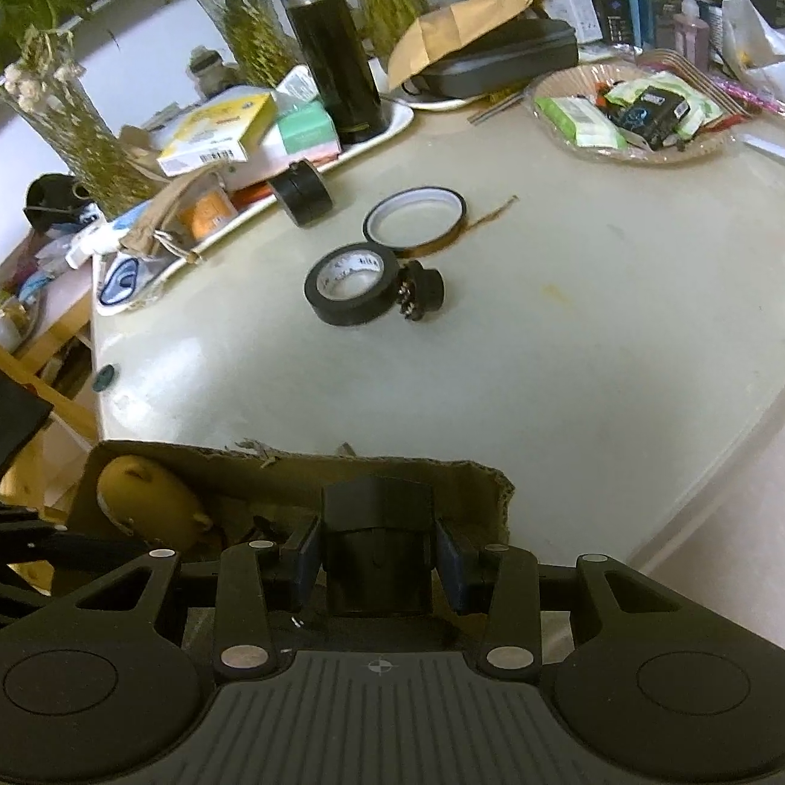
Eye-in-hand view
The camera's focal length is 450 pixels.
I'd like to know the width of the black tape roll at <352, 284>. Use centimetres. Format: JSON Answer: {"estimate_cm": 7.1}
What's the depth to the black cylinder at <332, 50> in centimetres? Format: JSON Answer: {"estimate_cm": 35.6}
